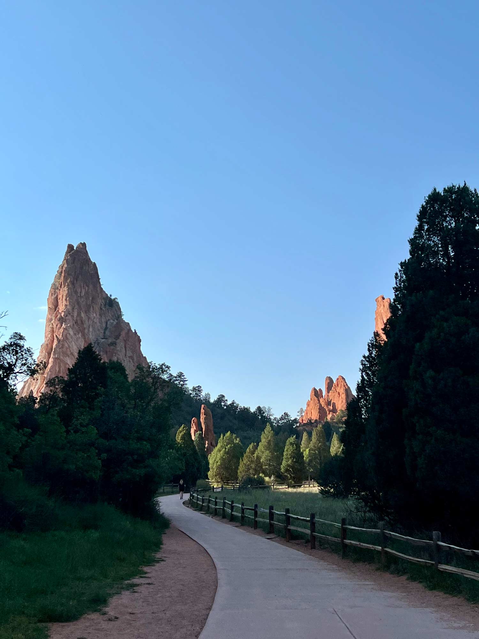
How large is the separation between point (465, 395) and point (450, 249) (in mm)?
4291

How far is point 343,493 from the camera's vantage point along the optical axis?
19.6 m

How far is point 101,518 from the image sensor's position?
17.0m

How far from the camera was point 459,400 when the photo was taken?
35.2 feet

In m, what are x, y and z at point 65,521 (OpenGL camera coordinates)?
(-5.01, -5.83, -15.01)

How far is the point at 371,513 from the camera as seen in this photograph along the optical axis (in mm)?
17656

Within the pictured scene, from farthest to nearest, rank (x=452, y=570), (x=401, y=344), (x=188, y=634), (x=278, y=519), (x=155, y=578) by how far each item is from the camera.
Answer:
(x=278, y=519), (x=401, y=344), (x=155, y=578), (x=452, y=570), (x=188, y=634)

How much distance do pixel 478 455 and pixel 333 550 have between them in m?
6.35

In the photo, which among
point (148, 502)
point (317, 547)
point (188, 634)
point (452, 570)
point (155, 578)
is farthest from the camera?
point (148, 502)

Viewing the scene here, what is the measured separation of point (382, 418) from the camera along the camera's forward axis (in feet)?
42.5

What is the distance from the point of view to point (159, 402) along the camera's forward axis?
3734cm

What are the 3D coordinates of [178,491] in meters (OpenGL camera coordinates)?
(-8.41, -23.72, -72.00)

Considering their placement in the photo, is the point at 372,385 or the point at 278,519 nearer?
the point at 372,385

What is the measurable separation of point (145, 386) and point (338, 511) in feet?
39.4

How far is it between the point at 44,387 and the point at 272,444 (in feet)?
111

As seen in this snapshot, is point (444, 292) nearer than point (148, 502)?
Yes

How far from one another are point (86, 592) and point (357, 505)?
11.9m

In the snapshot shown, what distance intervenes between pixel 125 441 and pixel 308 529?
941 cm

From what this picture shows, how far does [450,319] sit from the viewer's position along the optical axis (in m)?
11.5

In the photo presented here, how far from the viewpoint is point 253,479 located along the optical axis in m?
62.6

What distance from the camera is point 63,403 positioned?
30.8 metres

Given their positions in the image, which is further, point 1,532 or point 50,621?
point 1,532

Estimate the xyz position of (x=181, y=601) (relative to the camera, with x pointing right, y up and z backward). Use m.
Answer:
(-0.97, -4.73, -8.73)
